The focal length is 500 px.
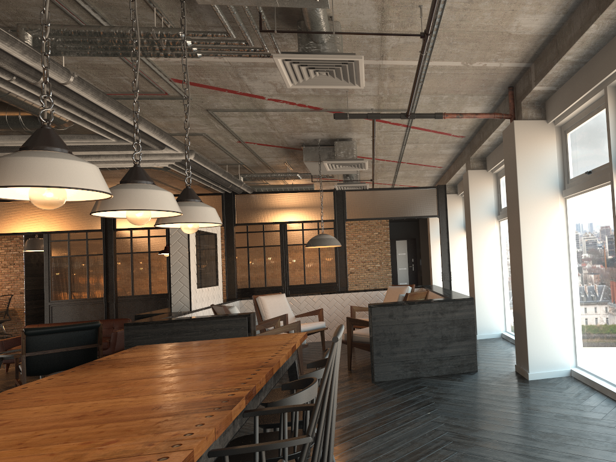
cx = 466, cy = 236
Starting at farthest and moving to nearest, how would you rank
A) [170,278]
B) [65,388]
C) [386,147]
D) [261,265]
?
[261,265]
[386,147]
[170,278]
[65,388]

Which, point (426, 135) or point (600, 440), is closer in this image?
point (600, 440)

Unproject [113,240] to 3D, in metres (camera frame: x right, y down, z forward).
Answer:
(-6.16, 0.07, 8.72)

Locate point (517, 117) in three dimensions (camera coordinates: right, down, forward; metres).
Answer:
(0.55, -1.28, 5.41)

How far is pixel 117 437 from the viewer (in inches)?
58.8

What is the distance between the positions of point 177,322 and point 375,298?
13.0 ft

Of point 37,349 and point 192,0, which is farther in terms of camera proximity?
point 37,349

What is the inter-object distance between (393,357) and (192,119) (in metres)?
3.68

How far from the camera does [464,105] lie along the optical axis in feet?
19.7

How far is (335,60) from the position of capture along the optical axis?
360 centimetres

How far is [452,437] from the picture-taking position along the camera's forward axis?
357 centimetres

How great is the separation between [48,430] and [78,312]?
32.8 feet

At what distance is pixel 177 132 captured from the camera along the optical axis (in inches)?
253

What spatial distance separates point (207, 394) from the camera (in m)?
1.97

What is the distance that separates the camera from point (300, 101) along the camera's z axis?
5.52m

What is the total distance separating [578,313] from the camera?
5.14 m

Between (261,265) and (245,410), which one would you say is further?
(261,265)

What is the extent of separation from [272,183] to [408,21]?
7.73 metres

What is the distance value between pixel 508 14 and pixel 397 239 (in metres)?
13.6

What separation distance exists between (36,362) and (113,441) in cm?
560

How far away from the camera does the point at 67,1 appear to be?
328 centimetres

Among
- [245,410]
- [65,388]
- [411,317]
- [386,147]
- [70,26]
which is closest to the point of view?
[245,410]

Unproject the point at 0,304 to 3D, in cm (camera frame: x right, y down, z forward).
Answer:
(-1164, 171, 1249)
